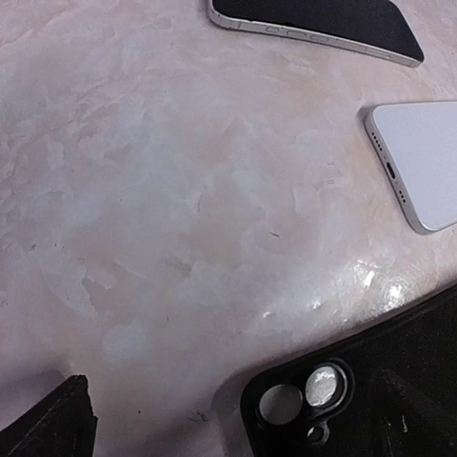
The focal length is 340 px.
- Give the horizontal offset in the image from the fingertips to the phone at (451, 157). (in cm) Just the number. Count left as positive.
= -12.6
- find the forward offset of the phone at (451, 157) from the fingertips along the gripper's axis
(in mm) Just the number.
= 95
